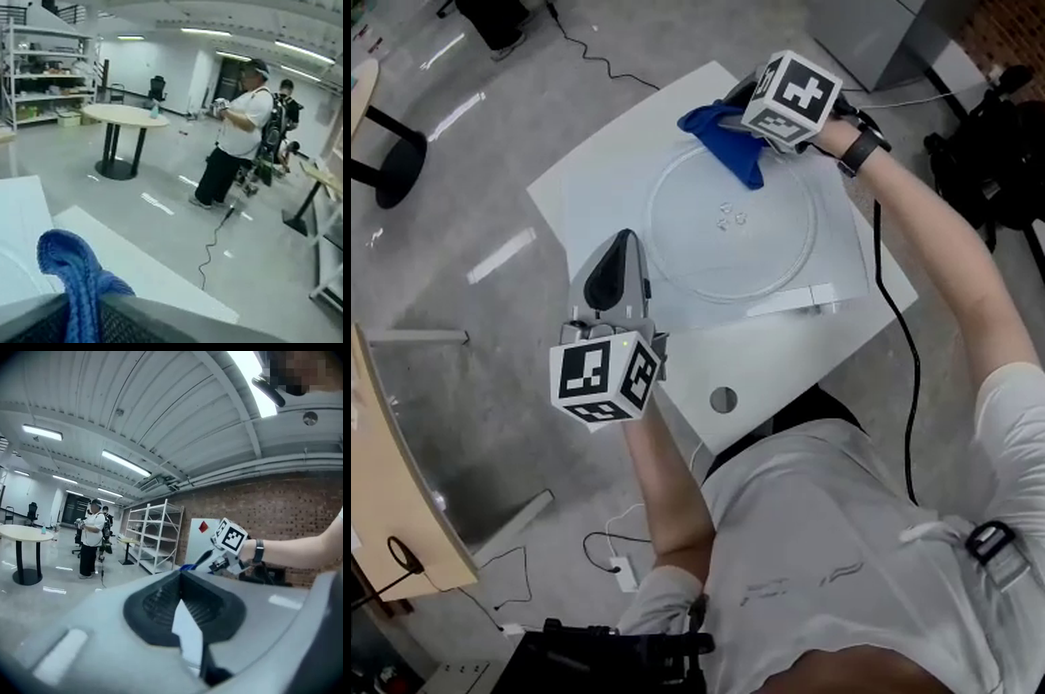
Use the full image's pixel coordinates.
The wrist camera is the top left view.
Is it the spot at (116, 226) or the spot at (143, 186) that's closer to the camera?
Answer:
The spot at (116, 226).
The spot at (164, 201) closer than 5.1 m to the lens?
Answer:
Yep.
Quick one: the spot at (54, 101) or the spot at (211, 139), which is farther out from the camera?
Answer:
The spot at (211, 139).
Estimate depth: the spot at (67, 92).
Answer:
3.60 m.
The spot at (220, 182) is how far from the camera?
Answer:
2.25 m.
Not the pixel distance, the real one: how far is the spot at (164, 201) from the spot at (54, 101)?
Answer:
3.42 m.
